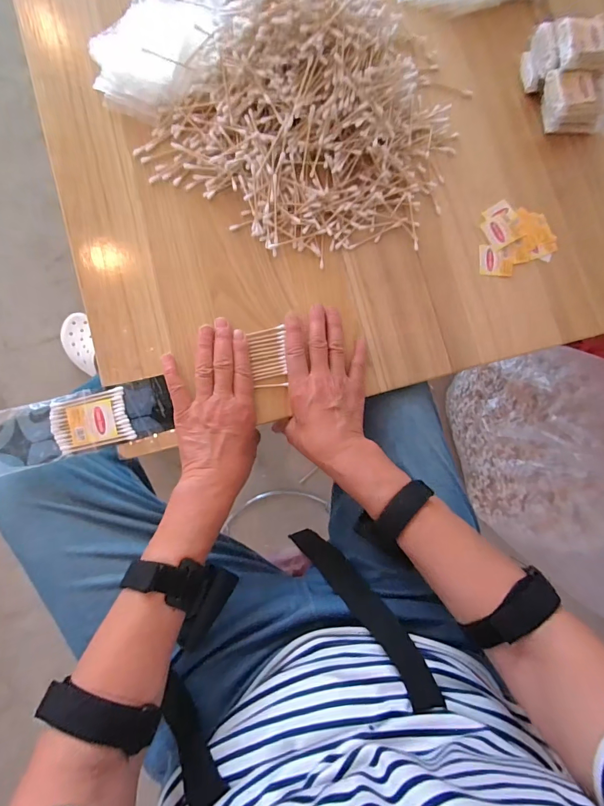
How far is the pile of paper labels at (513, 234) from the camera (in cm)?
48.5
